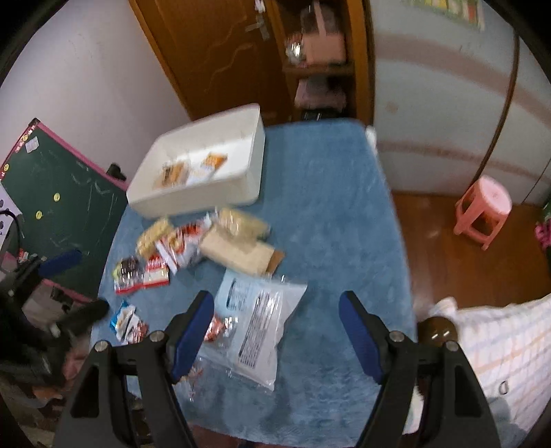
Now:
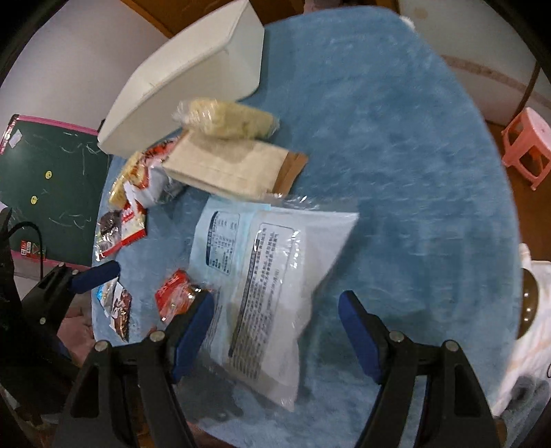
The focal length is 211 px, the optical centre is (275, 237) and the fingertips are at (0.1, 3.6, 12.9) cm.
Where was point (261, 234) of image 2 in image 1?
[261, 292]
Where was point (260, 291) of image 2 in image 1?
[259, 321]
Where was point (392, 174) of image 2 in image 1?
[329, 265]
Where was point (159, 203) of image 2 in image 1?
[188, 265]
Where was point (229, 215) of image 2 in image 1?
[243, 282]
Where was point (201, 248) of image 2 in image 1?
[223, 297]
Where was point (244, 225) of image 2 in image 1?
[252, 288]
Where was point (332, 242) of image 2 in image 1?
[294, 298]
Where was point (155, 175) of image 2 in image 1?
[189, 247]
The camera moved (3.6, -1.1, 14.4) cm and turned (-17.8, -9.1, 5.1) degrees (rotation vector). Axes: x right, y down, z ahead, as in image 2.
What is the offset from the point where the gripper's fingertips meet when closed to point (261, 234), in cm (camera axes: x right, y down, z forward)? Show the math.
Same point in image 1: (261, 292)
Lens distortion: small
With the camera's turn undone = (261, 292) rotated by (17.8, 9.1, -5.1) degrees = (297, 225)
Disparity in x = 297 − 261 = 36 px
Pixels from centre = 297 − 275 = 22 px
Depth = (focal length × move right − pixels from centre × move ahead) / disparity = (211 × 3.6 − 22 × 14.4) / 36 = (759.6 − 316.8) / 36 = 442.8 / 36 = 12.3 cm
Right of the camera = (x − centre x) × depth / focal length = (261 − 275) × 12.3 / 211 = -0.8 cm
Down from the camera = (y − centre y) × depth / focal length = (234 − 237) × 12.3 / 211 = -0.2 cm
From the fingertips = (right, down, depth) − fingertips = (-0.8, -0.2, 12.3) − (0.1, 3.6, 12.9) = (-0.9, -3.8, -0.6) cm
If I closed now, would that point be between the fingertips? no
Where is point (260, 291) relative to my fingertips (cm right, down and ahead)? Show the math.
Same point in image 1: (259, 321)
Lens distortion: too large to triangulate
Depth by eye ≈ 12.2 cm
Right of the camera = (x − centre x) × depth / focal length = (260 − 275) × 12.2 / 211 = -0.9 cm
Down from the camera = (y − centre y) × depth / focal length = (291 − 237) × 12.2 / 211 = 3.1 cm
From the fingertips = (right, down, depth) − fingertips = (-0.9, 3.1, 12.2) − (0.1, 3.6, 12.9) = (-1.0, -0.5, -0.7) cm
If I closed now, would that point be between the fingertips? yes
